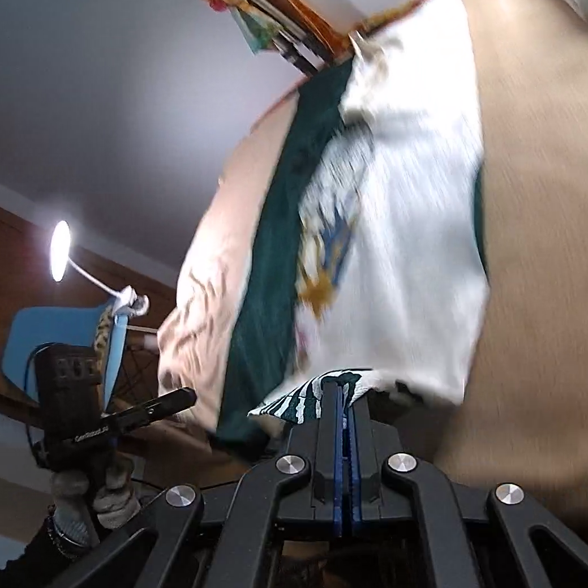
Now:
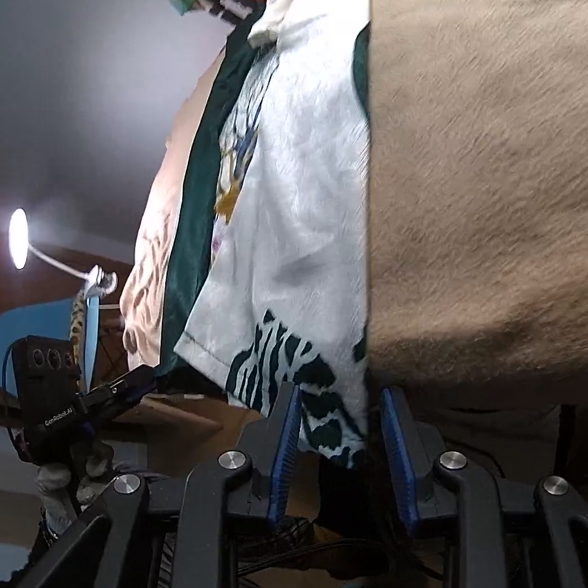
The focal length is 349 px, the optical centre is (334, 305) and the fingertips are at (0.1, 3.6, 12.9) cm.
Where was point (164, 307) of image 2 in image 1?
[226, 370]
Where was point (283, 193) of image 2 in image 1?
[391, 319]
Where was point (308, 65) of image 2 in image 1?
[413, 175]
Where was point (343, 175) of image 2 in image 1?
[457, 325]
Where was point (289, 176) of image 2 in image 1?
[396, 303]
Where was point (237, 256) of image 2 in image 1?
[332, 359]
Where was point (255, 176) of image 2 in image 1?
[354, 284]
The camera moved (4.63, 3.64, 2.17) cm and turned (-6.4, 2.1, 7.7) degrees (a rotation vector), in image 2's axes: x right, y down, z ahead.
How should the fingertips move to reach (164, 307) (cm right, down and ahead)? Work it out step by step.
Match in image 1: (226, 370)
Lens distortion: too large to triangulate
Depth by eye ~ 27.9 cm
Right of the camera ~ -14.9 cm
Down from the camera ~ 0.1 cm
Offset = (right, down, depth) - fingertips = (-14.9, 0.1, 27.9) - (0.1, 3.6, 12.9) = (-15.0, -3.5, 15.0) cm
If I closed now, would that point be between the fingertips? no
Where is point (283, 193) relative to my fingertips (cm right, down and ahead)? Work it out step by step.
Match in image 1: (391, 319)
Lens distortion: small
Without the rotation = (391, 319) rotated by (6.4, -2.1, -7.7) degrees = (377, 273)
Parallax in x = 377 - 283 = 94 px
Pixels from centre = 377 - 334 = 43 px
Depth = (focal length * move right - pixels from centre * move ahead) / parallax = (349 * 4.63 - 43 * 2.17) / 94 = (1615.87 - 93.31) / 94 = 1522.56 / 94 = 16.2 cm
Right of the camera ~ -2.5 cm
Down from the camera ~ -5.5 cm
Offset = (right, down, depth) - fingertips = (-2.5, -5.5, 16.2) - (0.1, 3.6, 12.9) = (-2.6, -9.1, 3.3) cm
If I closed now, would that point be between the fingertips? no
